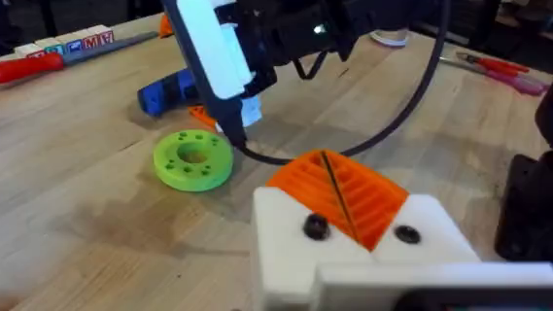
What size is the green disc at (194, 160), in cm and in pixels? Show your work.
Actual size ≈ 8.6 cm
Endpoints: (154, 160), (232, 160)
Size in pixels = 232 − 154 = 78 px
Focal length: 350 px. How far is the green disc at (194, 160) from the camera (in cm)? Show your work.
Depth = focal length × actual size / size in pixels = 350 × 8.6 / 78 = 38.6 cm
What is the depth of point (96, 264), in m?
0.302
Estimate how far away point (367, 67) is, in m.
0.668
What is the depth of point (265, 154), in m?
0.439
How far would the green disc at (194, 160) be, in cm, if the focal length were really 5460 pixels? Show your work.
Depth = focal length × actual size / size in pixels = 5460 × 8.6 / 78 = 602.0 cm
